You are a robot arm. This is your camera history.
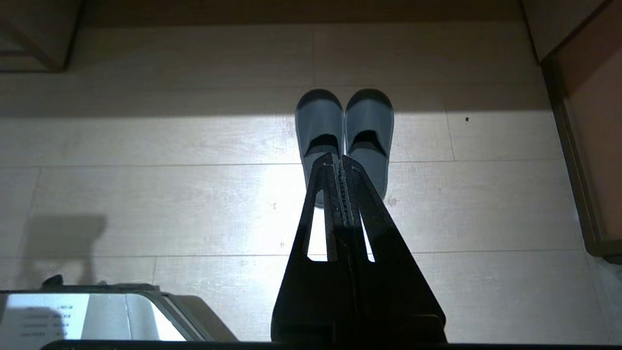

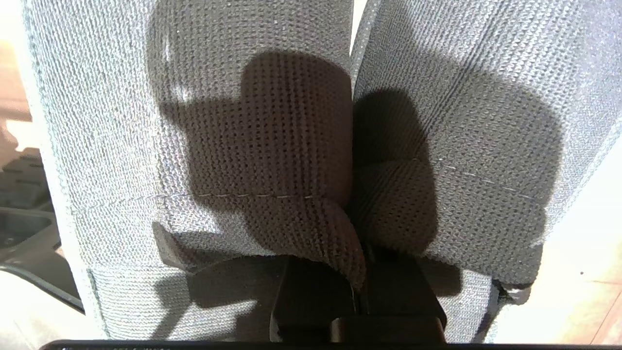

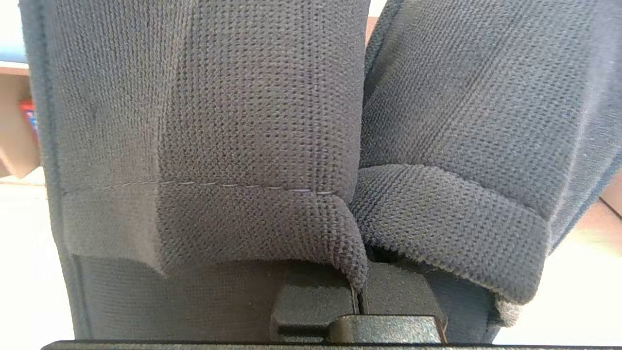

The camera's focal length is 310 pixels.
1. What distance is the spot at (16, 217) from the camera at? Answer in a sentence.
The camera is separated from the spot at (16, 217) by 89.8 cm.
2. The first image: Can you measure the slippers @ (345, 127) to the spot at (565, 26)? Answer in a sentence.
The real-world distance between the slippers @ (345, 127) and the spot at (565, 26) is approximately 52.5 cm.
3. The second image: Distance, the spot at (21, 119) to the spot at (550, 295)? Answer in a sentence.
The real-world distance between the spot at (21, 119) and the spot at (550, 295) is approximately 86.6 cm.
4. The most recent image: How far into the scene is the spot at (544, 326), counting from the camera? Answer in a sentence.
From the lens, the spot at (544, 326) is about 78.3 cm away.
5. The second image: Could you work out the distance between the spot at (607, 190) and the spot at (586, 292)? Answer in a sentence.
The Euclidean distance from the spot at (607, 190) to the spot at (586, 292) measures 19.0 cm.
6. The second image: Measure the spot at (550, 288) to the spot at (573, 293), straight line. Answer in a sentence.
The spot at (550, 288) and the spot at (573, 293) are 4.3 cm apart.
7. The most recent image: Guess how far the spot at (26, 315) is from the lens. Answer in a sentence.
The estimated depth of the spot at (26, 315) from the camera is 69.9 cm.
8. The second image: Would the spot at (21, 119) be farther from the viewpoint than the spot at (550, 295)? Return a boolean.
False
